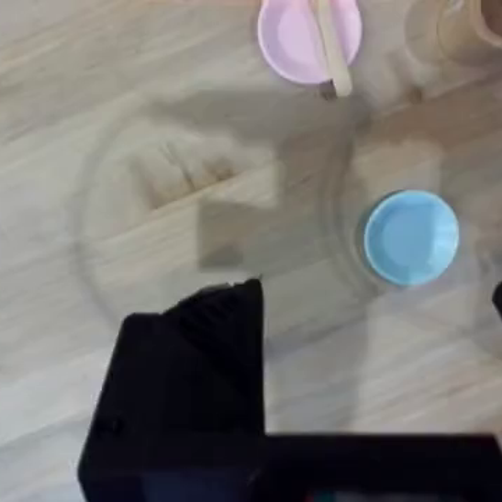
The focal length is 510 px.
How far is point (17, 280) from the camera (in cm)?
41.5
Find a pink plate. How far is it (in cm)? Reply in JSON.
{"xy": [289, 36], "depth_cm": 39.2}
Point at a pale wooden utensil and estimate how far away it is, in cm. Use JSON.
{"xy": [335, 62], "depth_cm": 38.4}
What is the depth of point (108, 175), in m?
0.405
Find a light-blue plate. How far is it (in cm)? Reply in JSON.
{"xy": [410, 234], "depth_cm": 42.3}
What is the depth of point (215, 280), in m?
0.425
